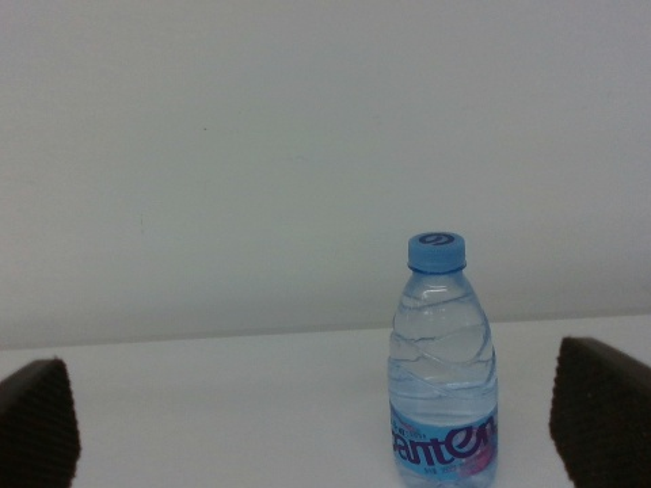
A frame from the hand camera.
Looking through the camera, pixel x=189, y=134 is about 594 millimeters away.
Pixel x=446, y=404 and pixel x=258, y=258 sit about 328 millimeters from each other.
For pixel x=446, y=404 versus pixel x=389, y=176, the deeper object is pixel x=389, y=176.
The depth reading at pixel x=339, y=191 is 616 millimeters.
